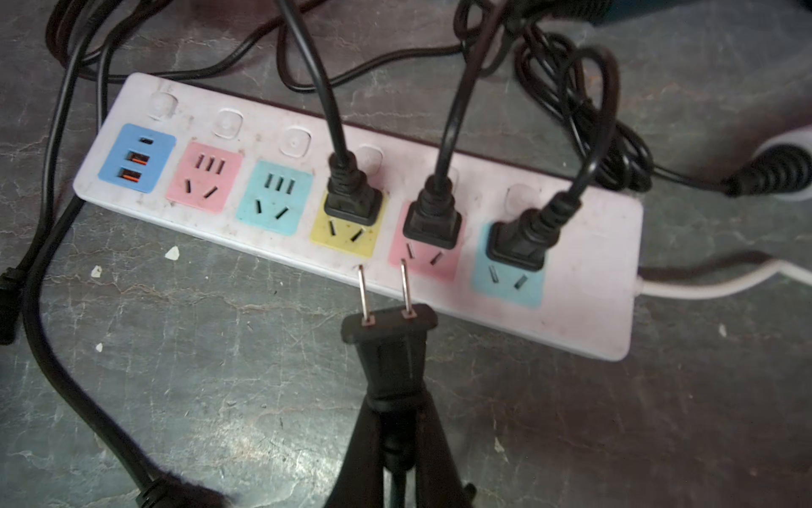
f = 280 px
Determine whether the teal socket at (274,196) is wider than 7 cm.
No.
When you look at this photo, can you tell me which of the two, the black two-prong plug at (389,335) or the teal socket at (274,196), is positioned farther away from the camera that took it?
The teal socket.
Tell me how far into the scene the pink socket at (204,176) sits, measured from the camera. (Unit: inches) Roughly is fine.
6 in.
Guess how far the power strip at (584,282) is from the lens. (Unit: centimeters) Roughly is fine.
14 cm.
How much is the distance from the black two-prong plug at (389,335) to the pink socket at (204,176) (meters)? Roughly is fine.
0.14 m.
